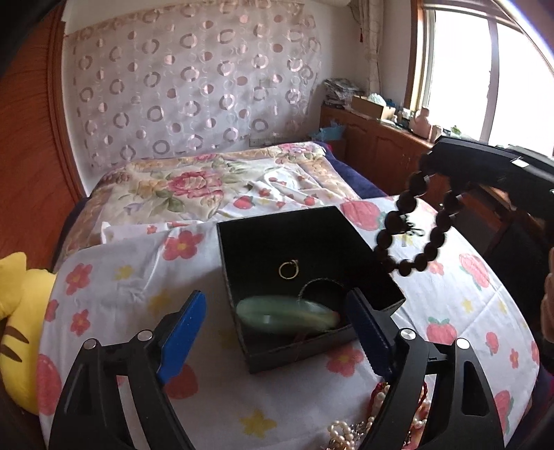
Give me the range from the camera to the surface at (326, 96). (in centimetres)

Approx. 179.9 cm

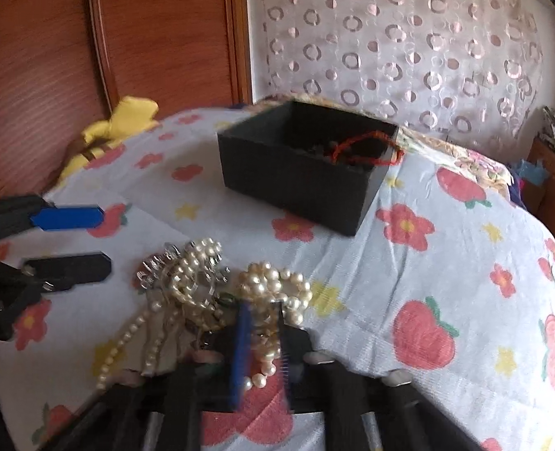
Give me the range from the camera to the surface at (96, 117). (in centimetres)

Approx. 65.4 cm

